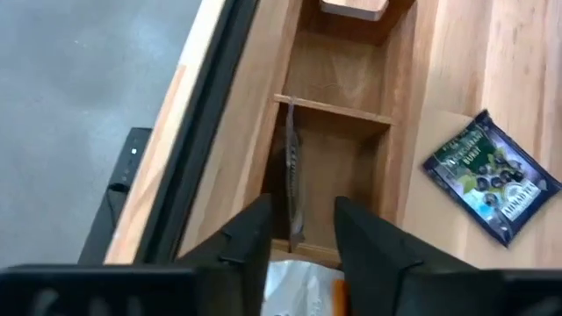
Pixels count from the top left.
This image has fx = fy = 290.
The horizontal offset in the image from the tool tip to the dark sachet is 5.0 inches to the right.
